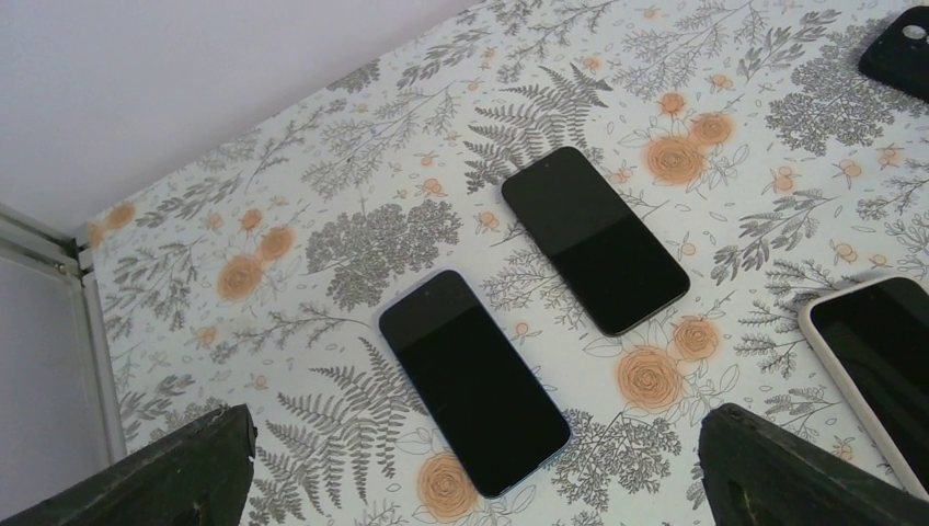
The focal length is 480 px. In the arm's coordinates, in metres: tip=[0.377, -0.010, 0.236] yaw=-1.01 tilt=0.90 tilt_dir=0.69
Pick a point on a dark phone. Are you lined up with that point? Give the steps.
Dark phone: pixel (627, 279)
Where the gripper would land if it went straight down: (537, 472)
Gap right in the picture: about 0.070 m
Gap up in the picture: about 0.121 m
Picture right, in the arm's axes = (cos(yaw), sin(yaw)) = (cos(-1.01), sin(-1.01)) = (0.532, -0.847)
Picture up, in the arm's axes = (-sin(yaw), cos(yaw)) = (0.847, 0.532)
Move = gap right * picture right + gap up * picture up = 0.070 * (0.532, -0.847) + 0.121 * (0.847, 0.532) = (0.140, 0.005) m
Goal = tip + move = (0.377, -0.010) + (0.140, 0.005) = (0.517, -0.005) m
Distance to move = sqrt(0.140^2 + 0.005^2) = 0.140 m
Lined up (within 0.02 m)? 0.140 >= 0.02, so no
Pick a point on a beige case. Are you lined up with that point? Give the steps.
Beige case: pixel (834, 366)
Where the gripper would land if it went straight down: (537, 472)
Gap right in the picture: about 0.180 m
Gap up in the picture: about 0.055 m
Picture right, in the arm's axes = (cos(yaw), sin(yaw)) = (cos(-1.01), sin(-1.01)) = (0.532, -0.847)
Picture up, in the arm's axes = (-sin(yaw), cos(yaw)) = (0.847, 0.532)
Move = gap right * picture right + gap up * picture up = 0.180 * (0.532, -0.847) + 0.055 * (0.847, 0.532) = (0.142, -0.123) m
Goal = tip + move = (0.377, -0.010) + (0.142, -0.123) = (0.519, -0.133) m
Distance to move = sqrt(0.142^2 + (-0.123)^2) = 0.188 m
Lined up (within 0.02 m)? 0.188 >= 0.02, so no
